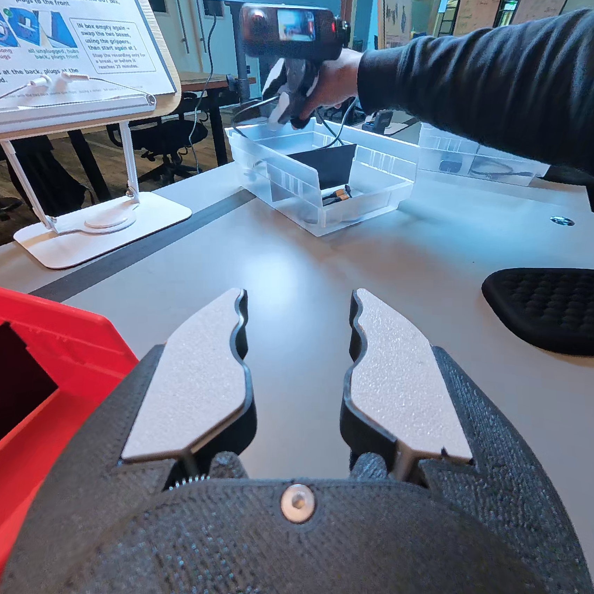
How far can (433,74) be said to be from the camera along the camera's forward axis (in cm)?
34.6

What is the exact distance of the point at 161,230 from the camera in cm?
45.8

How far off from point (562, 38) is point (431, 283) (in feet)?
0.847

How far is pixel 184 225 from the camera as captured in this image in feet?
1.552

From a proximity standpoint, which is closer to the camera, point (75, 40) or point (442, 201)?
point (75, 40)

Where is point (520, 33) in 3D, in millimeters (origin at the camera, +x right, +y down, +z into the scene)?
(229, -269, 300)

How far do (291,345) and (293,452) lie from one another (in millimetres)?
102

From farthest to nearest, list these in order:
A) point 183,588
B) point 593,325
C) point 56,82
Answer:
1. point 56,82
2. point 593,325
3. point 183,588

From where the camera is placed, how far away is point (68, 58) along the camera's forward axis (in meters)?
0.347

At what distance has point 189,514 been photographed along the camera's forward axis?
0.046m

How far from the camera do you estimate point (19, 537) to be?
4.7 cm

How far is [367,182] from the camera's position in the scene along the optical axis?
562mm

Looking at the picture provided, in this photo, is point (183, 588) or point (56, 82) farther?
point (56, 82)

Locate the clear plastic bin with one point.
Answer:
[331,207]

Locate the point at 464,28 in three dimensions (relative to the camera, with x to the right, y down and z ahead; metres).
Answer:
(1.060, -1.685, 1.853)

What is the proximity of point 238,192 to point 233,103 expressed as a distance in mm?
1824

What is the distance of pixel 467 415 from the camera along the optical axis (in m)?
0.068

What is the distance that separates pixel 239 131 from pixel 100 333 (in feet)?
1.515

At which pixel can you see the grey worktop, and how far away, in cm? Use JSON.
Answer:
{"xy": [327, 302], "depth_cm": 33.2}
